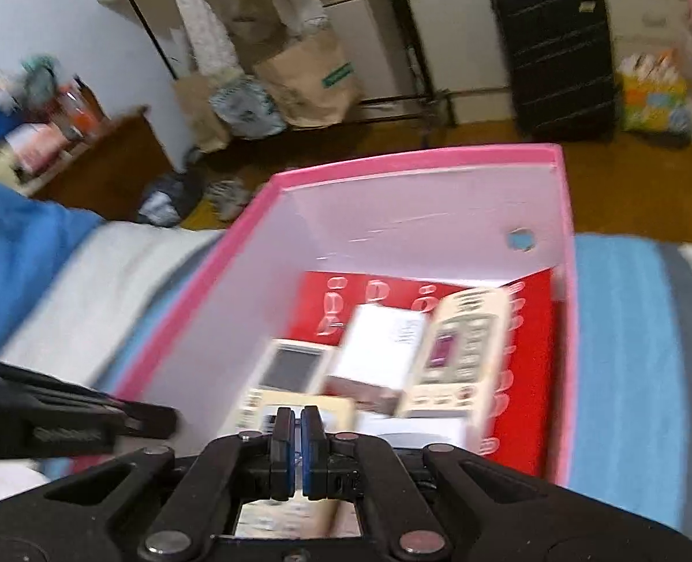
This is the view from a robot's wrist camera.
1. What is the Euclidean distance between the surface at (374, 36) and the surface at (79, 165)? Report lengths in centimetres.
I get 111.2 cm.
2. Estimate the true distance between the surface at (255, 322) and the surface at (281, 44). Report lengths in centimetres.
It's about 140.8 cm.
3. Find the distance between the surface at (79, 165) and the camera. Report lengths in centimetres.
About 89.3 cm.
